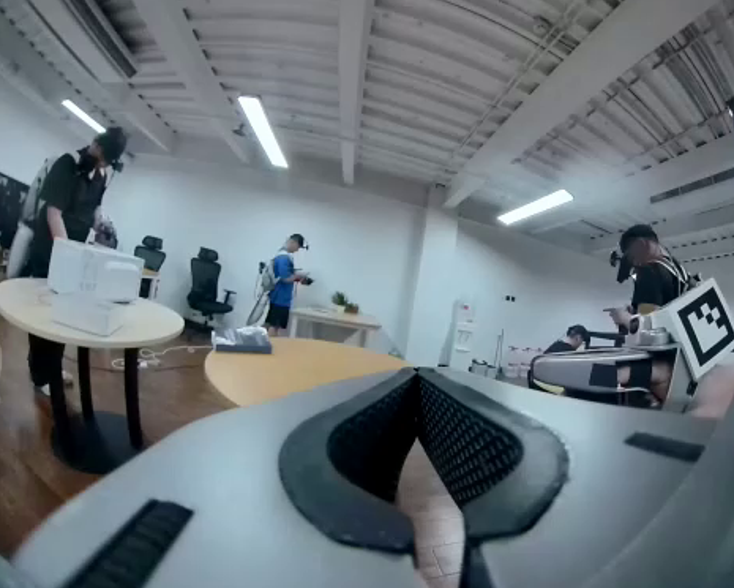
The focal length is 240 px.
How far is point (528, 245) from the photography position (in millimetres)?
3747

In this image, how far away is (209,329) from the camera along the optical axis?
3.386 m

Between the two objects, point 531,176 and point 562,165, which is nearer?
point 562,165

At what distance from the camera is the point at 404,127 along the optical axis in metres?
2.247

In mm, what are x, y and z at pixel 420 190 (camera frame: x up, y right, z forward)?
(1700, 851, 3581)

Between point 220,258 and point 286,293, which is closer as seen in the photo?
point 286,293

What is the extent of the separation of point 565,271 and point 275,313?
5.199 m

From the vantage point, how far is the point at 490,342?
3789 mm

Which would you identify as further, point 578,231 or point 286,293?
point 578,231

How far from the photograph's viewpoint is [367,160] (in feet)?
10.656

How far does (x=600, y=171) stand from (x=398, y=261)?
3.146 metres

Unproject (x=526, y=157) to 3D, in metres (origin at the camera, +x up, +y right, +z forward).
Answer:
(1.598, 1.862, 2.102)

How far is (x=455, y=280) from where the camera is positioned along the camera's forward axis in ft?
12.301

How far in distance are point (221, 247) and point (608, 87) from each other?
5.044 m

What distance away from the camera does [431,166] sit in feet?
9.804

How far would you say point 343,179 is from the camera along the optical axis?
351.2 cm

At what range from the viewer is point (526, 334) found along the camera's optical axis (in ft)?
12.486

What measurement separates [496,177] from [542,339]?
318.6 cm

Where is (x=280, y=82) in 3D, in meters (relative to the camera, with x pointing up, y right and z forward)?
(2.142, -1.036, 1.909)

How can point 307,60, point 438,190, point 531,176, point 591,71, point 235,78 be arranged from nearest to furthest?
point 591,71
point 307,60
point 235,78
point 531,176
point 438,190

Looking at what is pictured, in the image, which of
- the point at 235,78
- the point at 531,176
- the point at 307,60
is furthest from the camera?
the point at 531,176

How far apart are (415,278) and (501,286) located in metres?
1.615

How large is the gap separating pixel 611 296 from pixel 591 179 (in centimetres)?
371.3
